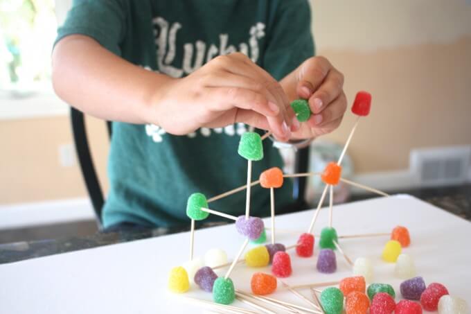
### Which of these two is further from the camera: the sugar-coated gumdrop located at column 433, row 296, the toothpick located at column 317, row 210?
the toothpick

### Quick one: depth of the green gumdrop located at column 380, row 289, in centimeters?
about 50.1 centimeters

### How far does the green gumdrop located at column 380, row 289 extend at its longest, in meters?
about 0.020 meters

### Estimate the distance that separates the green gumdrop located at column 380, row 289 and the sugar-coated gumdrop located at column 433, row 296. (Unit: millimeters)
about 37 millimeters

